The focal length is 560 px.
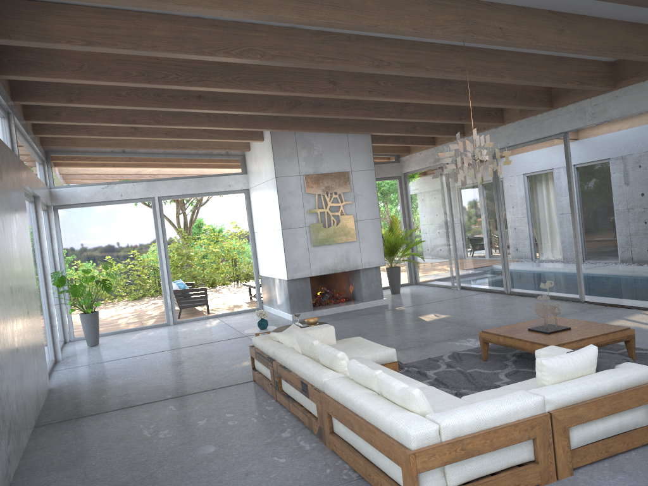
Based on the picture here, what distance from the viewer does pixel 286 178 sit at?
10423 mm

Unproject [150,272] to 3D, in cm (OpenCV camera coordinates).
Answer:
(-358, 61, 1160)

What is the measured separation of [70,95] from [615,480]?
24.3 ft

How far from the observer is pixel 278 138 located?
1038cm

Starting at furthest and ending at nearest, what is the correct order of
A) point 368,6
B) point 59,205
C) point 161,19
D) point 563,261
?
point 59,205 → point 563,261 → point 161,19 → point 368,6

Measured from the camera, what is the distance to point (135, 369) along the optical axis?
787 centimetres

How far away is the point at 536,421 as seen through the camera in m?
3.36

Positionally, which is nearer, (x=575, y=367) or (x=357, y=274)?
(x=575, y=367)

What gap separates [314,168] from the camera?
419 inches

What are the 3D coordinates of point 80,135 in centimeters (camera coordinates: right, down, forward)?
(-418, -184, 961)

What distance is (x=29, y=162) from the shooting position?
9.00m

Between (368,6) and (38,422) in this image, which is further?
(38,422)

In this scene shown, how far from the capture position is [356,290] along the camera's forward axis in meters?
11.4

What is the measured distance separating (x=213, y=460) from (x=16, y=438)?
1.82 meters

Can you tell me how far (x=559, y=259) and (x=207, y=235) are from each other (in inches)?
274

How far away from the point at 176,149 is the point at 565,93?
7177 mm

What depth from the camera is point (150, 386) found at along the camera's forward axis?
6795mm

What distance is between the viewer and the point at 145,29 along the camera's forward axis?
18.3 ft

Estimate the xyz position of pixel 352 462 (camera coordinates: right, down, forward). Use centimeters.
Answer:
(20, 151, 387)

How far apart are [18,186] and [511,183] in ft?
26.1

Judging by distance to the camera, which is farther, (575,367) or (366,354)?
(366,354)

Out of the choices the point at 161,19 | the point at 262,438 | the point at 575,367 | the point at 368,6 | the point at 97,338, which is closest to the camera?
the point at 575,367

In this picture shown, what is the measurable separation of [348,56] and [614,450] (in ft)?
15.4
